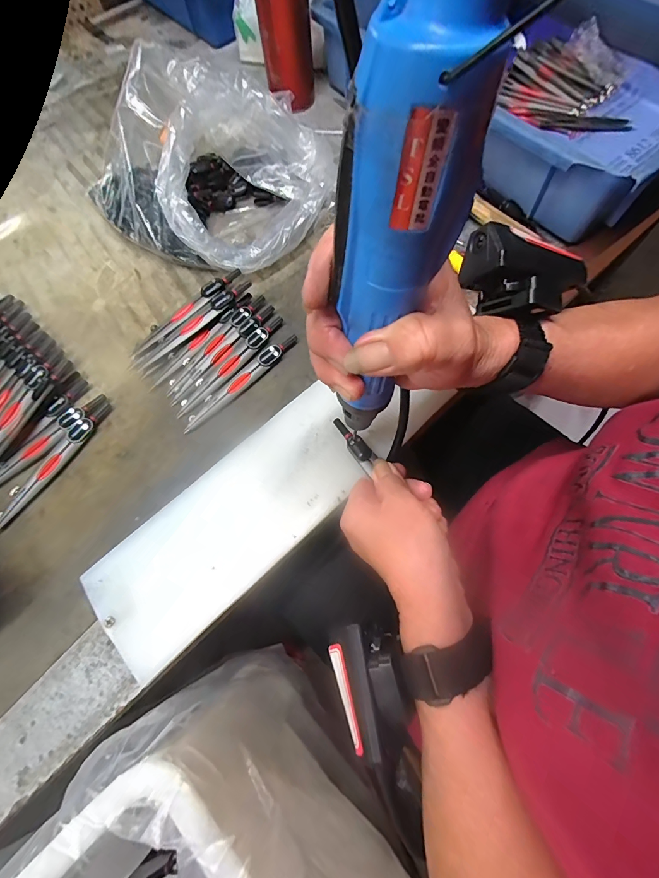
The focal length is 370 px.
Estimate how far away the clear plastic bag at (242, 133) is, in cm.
37.7
